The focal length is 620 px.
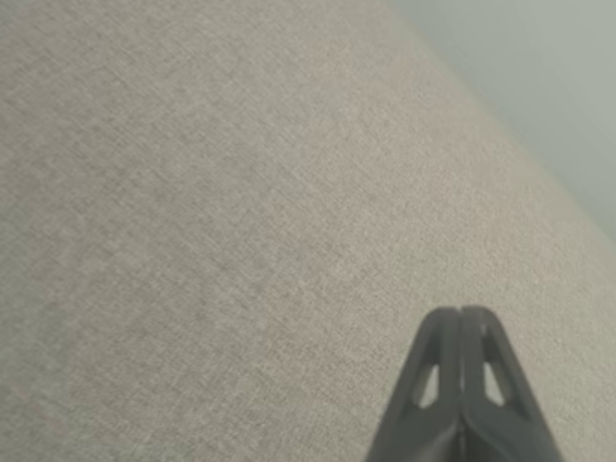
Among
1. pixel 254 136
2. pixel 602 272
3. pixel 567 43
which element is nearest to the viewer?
pixel 254 136

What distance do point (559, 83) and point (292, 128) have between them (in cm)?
53.8

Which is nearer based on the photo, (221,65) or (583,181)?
(221,65)

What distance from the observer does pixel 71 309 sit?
18.5 centimetres

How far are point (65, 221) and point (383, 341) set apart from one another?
0.11 m

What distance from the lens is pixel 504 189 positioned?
0.38 m

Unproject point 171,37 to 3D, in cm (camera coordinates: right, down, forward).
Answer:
(-5.2, -7.6, 26.6)

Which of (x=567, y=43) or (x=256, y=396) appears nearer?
(x=256, y=396)

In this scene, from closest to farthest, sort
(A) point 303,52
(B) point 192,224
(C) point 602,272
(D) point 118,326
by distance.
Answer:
(D) point 118,326
(B) point 192,224
(A) point 303,52
(C) point 602,272

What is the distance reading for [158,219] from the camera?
214 mm

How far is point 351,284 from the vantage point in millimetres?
246

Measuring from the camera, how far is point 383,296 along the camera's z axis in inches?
9.93

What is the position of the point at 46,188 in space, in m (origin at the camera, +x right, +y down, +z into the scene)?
(-0.072, -0.012, 0.199)

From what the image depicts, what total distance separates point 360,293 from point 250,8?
0.15m

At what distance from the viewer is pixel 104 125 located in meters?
0.22

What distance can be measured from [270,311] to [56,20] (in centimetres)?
12.2

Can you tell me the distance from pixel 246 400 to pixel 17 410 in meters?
0.06

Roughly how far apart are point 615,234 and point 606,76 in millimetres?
228

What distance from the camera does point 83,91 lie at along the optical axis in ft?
0.74

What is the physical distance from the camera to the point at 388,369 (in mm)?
232

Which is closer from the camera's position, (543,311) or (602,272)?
(543,311)

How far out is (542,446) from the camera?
0.07 m

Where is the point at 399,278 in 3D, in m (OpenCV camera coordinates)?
(0.038, 0.021, 0.264)
